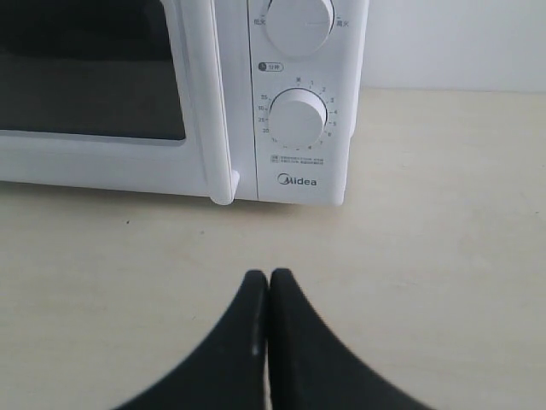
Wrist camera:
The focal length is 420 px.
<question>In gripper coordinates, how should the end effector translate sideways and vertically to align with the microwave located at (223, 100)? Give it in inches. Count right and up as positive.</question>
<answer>-1.3, 0.9</answer>
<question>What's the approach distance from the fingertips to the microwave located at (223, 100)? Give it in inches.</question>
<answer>8.6</answer>
